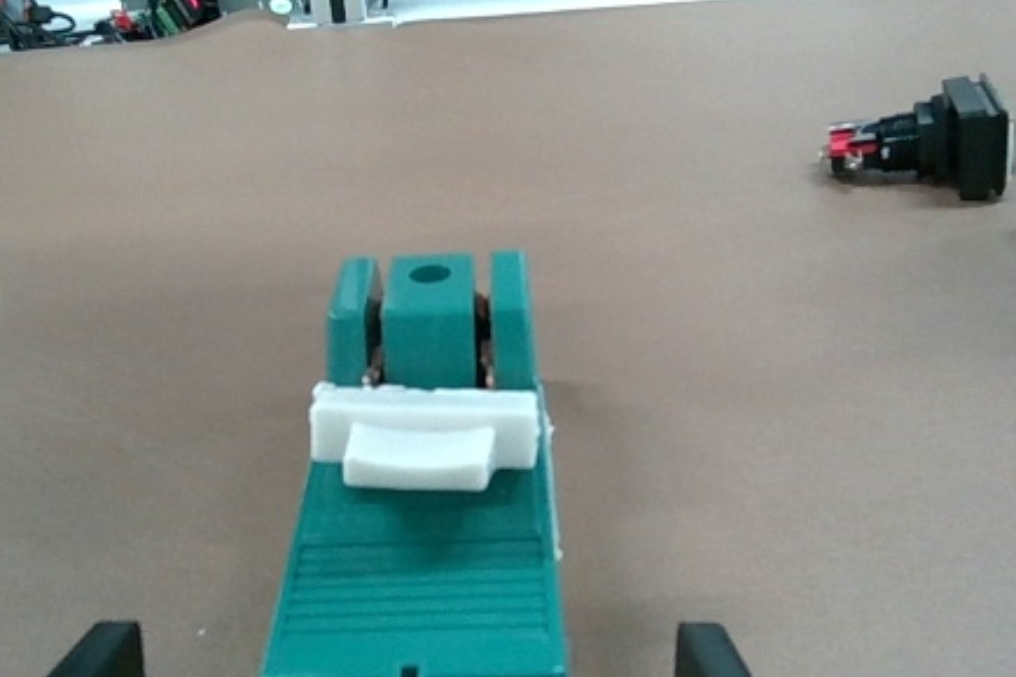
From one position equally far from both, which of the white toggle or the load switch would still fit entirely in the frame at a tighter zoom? The white toggle
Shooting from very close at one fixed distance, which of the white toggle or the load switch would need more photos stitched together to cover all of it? The load switch
